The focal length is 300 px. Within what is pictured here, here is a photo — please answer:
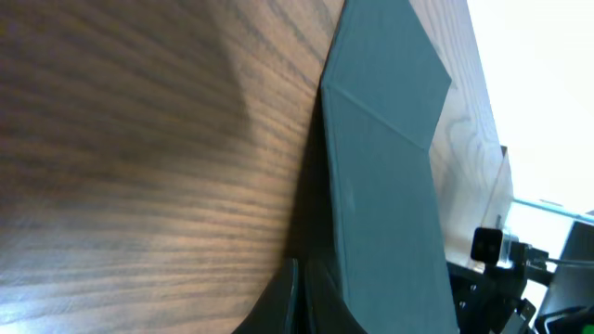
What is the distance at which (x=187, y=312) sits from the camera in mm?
127

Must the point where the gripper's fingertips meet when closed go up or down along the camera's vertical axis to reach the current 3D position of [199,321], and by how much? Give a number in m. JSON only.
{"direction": "down", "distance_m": 0.035}

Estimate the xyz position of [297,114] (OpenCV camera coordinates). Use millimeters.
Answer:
(-1, -26, 147)

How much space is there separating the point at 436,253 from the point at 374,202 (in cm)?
12.8

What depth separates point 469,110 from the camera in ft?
1.37

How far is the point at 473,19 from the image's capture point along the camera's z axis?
337 millimetres

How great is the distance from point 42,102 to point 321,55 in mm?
113

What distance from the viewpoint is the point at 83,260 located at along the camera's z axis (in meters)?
0.09

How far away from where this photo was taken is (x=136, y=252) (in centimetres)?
10.3

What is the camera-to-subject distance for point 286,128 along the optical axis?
143mm

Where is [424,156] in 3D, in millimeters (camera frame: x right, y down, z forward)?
(118, -10, 285)

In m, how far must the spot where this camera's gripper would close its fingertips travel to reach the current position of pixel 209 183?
0.05

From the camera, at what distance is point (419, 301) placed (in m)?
0.20

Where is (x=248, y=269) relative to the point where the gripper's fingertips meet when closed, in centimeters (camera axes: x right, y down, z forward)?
(-2.4, 1.7, 5.4)

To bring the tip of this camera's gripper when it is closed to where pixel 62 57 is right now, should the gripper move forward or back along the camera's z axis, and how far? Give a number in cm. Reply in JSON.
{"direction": "back", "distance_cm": 2.1}

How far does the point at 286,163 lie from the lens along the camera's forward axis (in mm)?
150

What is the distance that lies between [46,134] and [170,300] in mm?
76

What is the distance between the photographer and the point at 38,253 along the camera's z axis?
0.08 metres

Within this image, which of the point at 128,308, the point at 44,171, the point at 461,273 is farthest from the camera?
the point at 461,273

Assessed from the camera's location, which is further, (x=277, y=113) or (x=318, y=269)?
(x=277, y=113)

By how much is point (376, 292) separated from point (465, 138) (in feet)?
1.25

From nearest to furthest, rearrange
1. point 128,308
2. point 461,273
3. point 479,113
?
1. point 128,308
2. point 461,273
3. point 479,113

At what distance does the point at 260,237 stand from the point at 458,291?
26.6 centimetres

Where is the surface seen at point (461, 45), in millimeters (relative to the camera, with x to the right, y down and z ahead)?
(172, -129, 317)

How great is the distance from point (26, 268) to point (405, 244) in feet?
0.61

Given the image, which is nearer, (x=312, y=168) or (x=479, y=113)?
(x=312, y=168)

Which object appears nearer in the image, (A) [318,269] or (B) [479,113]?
(A) [318,269]
